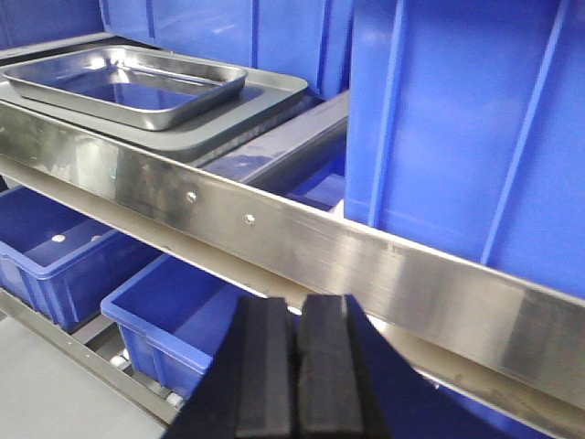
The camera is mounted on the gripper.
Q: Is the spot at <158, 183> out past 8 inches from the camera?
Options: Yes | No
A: Yes
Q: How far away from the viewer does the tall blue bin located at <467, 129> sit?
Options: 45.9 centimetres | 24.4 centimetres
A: 24.4 centimetres
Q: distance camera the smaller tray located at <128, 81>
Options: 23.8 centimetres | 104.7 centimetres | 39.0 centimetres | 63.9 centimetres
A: 63.9 centimetres
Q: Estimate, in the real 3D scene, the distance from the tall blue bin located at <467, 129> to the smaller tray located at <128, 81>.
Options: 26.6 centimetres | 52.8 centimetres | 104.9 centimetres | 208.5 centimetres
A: 52.8 centimetres
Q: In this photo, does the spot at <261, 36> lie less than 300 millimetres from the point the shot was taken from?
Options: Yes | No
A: No
